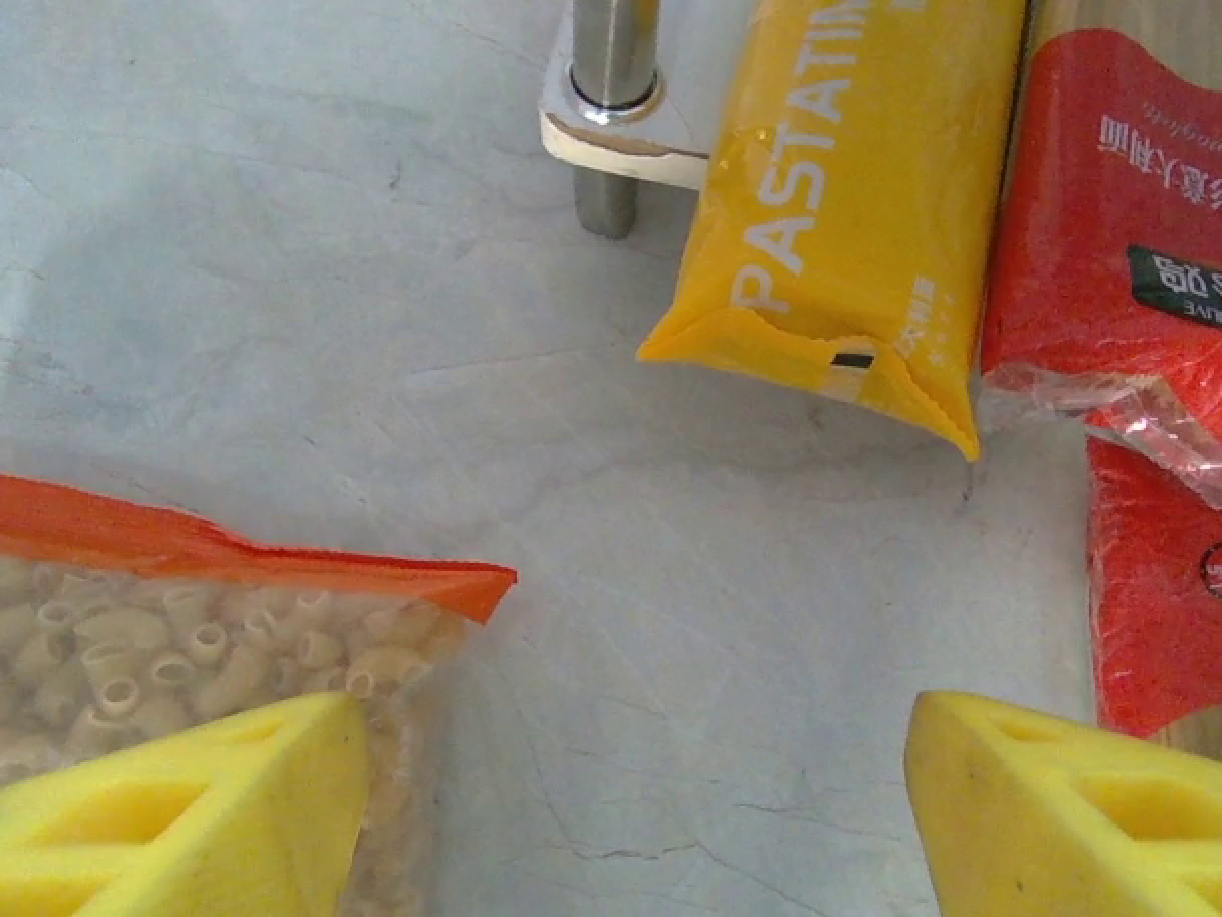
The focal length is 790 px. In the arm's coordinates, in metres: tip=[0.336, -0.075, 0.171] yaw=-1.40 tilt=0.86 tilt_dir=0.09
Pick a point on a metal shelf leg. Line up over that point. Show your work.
Metal shelf leg: at (609, 53)
Going straight down, the gripper lands at: (585, 758)
Offset right in the image ≈ -0.001 m
Offset up in the image ≈ 0.179 m
Image right, in the arm's axes = (cos(yaw), sin(yaw)) = (cos(-1.40), sin(-1.40)) = (0.170, -0.985)
Image up, in the arm's axes = (-sin(yaw), cos(yaw)) = (0.985, 0.170)
Move = offset right · image right + offset up · image up = -0.001 · (0.170, -0.985) + 0.179 · (0.985, 0.170) = (0.176, 0.031) m
New position = tip + move = (0.336, -0.075) + (0.176, 0.031) = (0.512, -0.044) m
Length of the move = √(0.176² + 0.031²) = 0.179 m
Lined up before moving (within 0.02 m)? 0.179 ≥ 0.02, so no
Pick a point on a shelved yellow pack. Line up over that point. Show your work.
Shelved yellow pack: at (855, 173)
Going straight down, the gripper lands at: (585, 758)
Offset right in the image ≈ 0.059 m
Offset up in the image ≈ 0.130 m
Image right, in the arm's axes = (cos(yaw), sin(yaw)) = (cos(-1.40), sin(-1.40)) = (0.170, -0.985)
Image up, in the arm's axes = (-sin(yaw), cos(yaw)) = (0.985, 0.170)
Move = offset right · image right + offset up · image up = 0.059 · (0.170, -0.985) + 0.130 · (0.985, 0.170) = (0.138, -0.036) m
New position = tip + move = (0.336, -0.075) + (0.138, -0.036) = (0.474, -0.111) m
Length of the move = √(0.138² + (-0.036)²) = 0.143 m
Lined up before moving (within 0.02 m)? 0.143 ≥ 0.02, so no
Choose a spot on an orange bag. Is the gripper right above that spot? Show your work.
Orange bag: at (201, 616)
Going straight down, the gripper lands at: (585, 758)
Offset right in the image ≈ -0.100 m
Offset up in the image ≈ 0.032 m
Image right, in the arm's axes = (cos(yaw), sin(yaw)) = (cos(-1.40), sin(-1.40)) = (0.170, -0.985)
Image up, in the arm's axes = (-sin(yaw), cos(yaw)) = (0.985, 0.170)
Move = offset right · image right + offset up · image up = -0.100 · (0.170, -0.985) + 0.032 · (0.985, 0.170) = (0.015, 0.104) m
New position = tip + move = (0.336, -0.075) + (0.015, 0.104) = (0.351, 0.029) m
Length of the move = √(0.015² + 0.104²) = 0.105 m
Lined up (within 0.02 m)? 0.105 ≥ 0.02, so no
